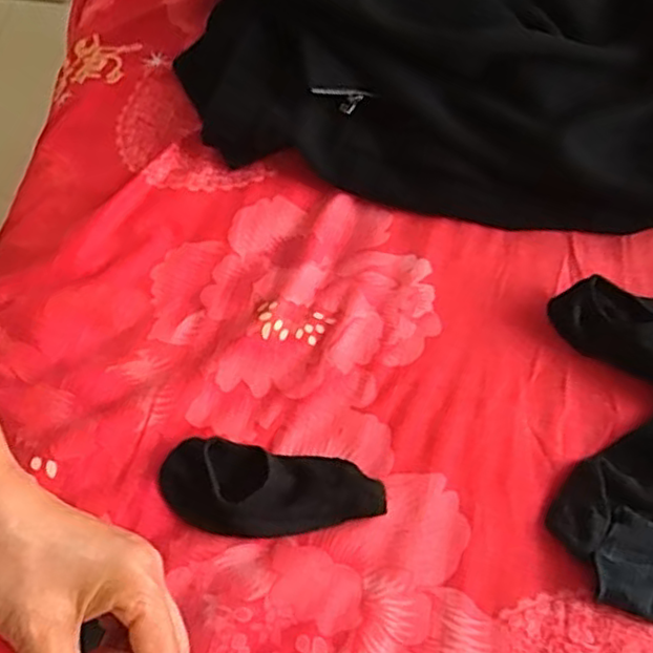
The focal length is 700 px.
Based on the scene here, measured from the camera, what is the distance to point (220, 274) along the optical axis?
63.0 centimetres

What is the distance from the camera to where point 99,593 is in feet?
0.938

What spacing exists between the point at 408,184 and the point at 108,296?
0.295m

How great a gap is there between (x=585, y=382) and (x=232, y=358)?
11.66 inches

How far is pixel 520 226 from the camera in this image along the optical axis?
26.21 inches

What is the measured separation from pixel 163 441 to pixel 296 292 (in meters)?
0.174

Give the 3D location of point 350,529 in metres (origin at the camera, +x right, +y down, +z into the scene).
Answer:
(0.017, 0.149, 0.512)

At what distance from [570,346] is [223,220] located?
1.100ft

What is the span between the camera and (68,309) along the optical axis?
59.7cm

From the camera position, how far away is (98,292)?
0.609m

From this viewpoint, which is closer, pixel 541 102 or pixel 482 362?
pixel 482 362

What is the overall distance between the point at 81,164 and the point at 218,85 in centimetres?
15.9

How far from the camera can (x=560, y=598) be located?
1.619 ft

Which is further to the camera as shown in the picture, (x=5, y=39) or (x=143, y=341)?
(x=5, y=39)

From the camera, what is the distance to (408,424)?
559 mm

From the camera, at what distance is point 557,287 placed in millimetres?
635

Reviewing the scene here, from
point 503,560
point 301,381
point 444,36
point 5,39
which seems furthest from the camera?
point 5,39

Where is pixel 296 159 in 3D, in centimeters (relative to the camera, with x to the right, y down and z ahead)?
(-2.9, -16.2, 67.5)

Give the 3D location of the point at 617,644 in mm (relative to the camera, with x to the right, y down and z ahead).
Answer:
(200, 218, 477)

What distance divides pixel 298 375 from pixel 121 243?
0.702 feet

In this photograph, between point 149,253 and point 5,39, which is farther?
point 5,39

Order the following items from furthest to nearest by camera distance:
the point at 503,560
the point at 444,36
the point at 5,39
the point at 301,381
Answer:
the point at 5,39, the point at 444,36, the point at 301,381, the point at 503,560

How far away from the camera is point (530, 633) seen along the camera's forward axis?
481mm
